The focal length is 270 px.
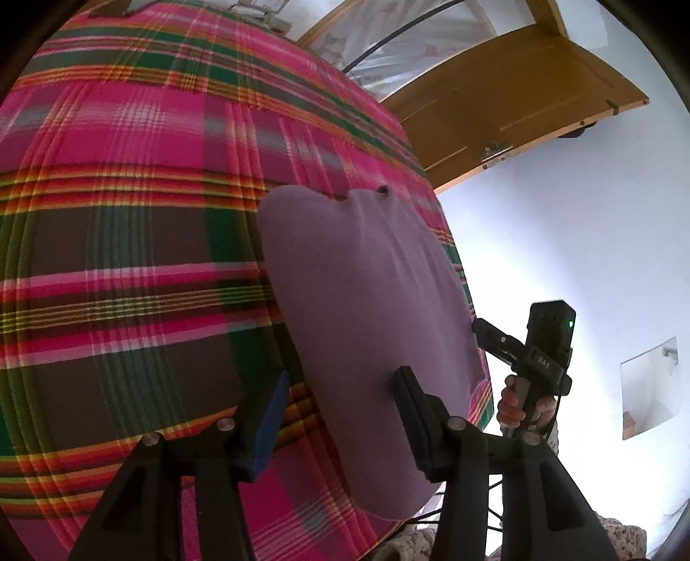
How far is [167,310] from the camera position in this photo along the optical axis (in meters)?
0.106

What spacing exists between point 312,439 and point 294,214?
4.94 inches

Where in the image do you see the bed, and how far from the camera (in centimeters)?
(130, 216), 9.9 centimeters

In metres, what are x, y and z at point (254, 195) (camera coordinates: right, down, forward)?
(-0.060, -0.074, 0.165)

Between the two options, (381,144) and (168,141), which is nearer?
(168,141)

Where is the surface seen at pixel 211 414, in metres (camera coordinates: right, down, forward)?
(-0.062, 0.054, 0.106)

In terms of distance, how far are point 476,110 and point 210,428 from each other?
1547mm

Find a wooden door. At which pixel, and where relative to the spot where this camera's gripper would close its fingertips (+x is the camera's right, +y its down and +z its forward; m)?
(509, 112), offset (0.805, -0.942, 0.685)

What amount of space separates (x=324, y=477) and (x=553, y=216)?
4.696 feet

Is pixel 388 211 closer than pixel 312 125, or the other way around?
pixel 388 211

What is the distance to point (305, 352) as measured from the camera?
12.9 centimetres

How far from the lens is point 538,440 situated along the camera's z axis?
6.0 centimetres

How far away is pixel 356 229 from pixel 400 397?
0.087 metres

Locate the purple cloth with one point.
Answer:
[367,311]

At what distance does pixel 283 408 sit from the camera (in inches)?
4.10

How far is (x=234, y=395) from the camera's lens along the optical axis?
11.9 cm

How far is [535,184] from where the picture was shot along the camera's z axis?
98.2 cm

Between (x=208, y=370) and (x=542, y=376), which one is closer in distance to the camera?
(x=208, y=370)

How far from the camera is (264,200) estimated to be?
122 mm

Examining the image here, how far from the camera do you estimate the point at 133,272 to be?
96mm
